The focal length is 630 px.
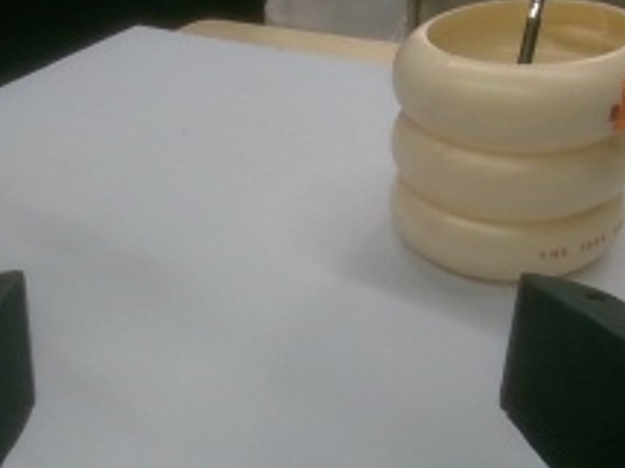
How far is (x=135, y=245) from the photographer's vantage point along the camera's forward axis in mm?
339

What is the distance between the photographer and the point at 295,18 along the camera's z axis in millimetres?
2396

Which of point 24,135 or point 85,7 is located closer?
point 24,135

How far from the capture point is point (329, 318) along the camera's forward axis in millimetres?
289

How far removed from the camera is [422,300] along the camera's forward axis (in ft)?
0.97

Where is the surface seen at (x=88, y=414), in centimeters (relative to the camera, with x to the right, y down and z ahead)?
(-9.2, 7.4, 24.6)

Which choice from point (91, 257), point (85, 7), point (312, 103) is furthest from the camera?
point (85, 7)

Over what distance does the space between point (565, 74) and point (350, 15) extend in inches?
80.76

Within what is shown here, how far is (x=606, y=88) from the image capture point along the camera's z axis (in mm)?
247

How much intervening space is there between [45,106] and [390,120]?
0.923ft

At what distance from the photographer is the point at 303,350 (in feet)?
0.90

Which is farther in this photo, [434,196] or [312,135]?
[312,135]

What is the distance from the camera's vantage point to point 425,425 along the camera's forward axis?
240 mm

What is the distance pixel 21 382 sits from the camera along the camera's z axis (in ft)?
0.27

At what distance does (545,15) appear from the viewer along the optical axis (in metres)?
0.31

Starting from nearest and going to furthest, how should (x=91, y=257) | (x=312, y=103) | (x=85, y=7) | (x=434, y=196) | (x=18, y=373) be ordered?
(x=18, y=373), (x=434, y=196), (x=91, y=257), (x=312, y=103), (x=85, y=7)

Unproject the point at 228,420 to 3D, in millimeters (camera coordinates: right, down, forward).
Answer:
(-33, 73, 244)

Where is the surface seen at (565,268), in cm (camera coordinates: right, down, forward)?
(10.7, 1.6, 29.2)

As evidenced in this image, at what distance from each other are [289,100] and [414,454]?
0.31 metres

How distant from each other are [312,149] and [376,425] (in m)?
0.22

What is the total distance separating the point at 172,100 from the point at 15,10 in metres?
0.75

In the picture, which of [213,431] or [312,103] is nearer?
[213,431]

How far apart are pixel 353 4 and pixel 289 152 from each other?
1878mm
